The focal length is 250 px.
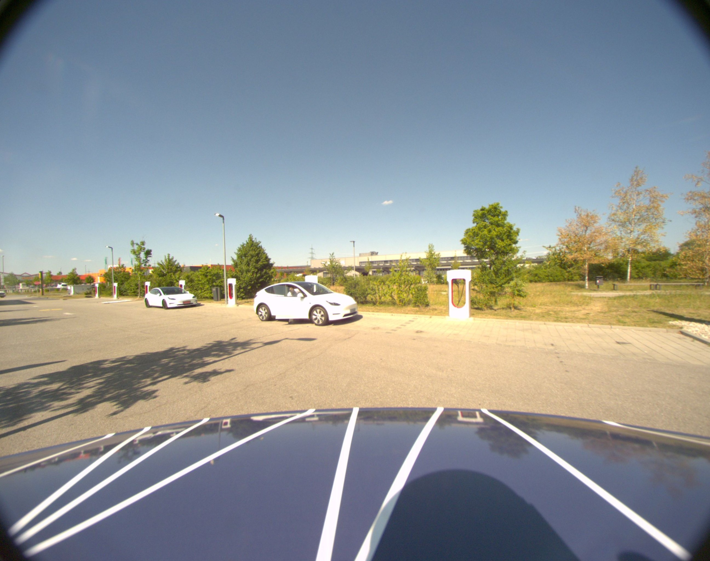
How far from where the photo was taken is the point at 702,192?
55.7 ft

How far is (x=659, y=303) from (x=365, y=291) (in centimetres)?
1339

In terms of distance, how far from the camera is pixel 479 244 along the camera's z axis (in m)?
13.1

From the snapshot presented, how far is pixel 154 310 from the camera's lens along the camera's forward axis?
54.9 feet

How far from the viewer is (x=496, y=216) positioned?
13896 millimetres

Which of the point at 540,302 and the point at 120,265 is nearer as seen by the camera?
the point at 540,302

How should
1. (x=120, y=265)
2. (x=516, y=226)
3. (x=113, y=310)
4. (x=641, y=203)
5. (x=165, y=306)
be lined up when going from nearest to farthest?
(x=516, y=226)
(x=165, y=306)
(x=113, y=310)
(x=641, y=203)
(x=120, y=265)

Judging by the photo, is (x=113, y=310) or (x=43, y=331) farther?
(x=113, y=310)

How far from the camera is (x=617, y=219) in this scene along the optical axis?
67.4ft

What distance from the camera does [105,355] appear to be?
619 centimetres

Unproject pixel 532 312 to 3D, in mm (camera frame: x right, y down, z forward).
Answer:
(7245, 1217, 10234)

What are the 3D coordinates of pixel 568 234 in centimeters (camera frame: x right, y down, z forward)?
(1691, -386, 1984)

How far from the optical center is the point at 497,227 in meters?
13.5

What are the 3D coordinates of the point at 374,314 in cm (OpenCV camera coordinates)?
(80, 143, 1131)

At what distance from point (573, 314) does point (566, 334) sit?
3.49m

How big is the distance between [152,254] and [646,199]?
1706 inches

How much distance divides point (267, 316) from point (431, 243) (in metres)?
27.0

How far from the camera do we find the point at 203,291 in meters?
22.7

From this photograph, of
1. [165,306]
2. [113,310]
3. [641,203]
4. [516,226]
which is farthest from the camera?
[641,203]

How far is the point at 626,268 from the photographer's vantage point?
23.4 meters

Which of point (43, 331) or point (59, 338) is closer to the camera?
point (59, 338)

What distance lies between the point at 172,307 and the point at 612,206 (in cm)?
3328

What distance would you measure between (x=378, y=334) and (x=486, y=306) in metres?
5.32
